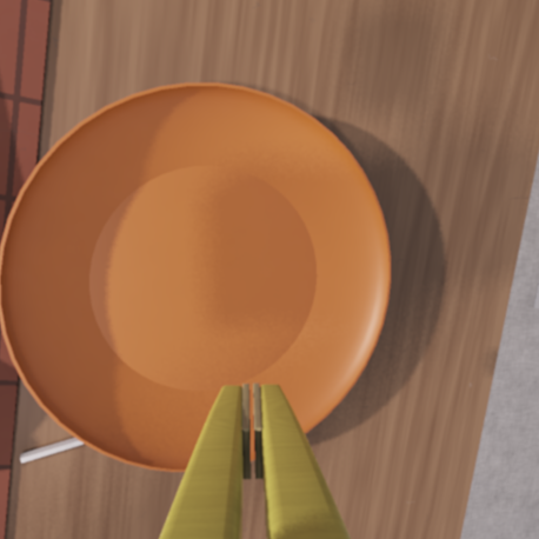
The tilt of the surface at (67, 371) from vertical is 62 deg.
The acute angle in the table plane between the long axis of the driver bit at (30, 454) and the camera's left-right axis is 10 deg.
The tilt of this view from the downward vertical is 21 deg.
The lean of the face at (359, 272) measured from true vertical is 61 deg.
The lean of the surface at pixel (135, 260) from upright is 90 deg.
